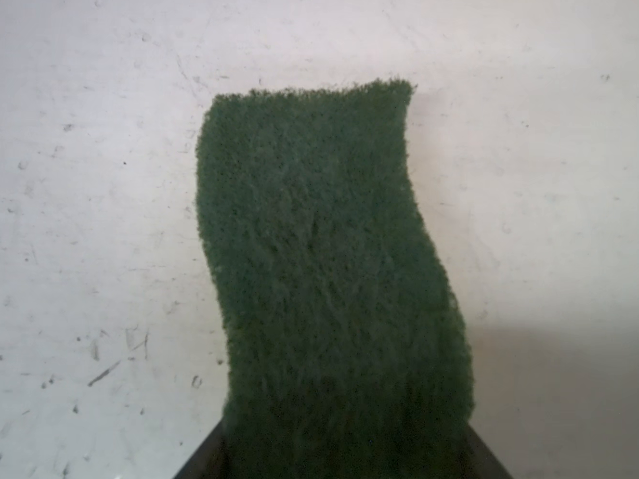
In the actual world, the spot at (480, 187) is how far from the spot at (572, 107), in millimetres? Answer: 56 mm
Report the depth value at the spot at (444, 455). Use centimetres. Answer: 7.6 cm
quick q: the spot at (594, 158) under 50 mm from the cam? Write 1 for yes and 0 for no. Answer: 0
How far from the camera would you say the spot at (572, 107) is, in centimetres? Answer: 13.1 cm
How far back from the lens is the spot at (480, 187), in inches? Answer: 4.9 in
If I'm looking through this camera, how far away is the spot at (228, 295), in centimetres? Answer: 9.0 cm
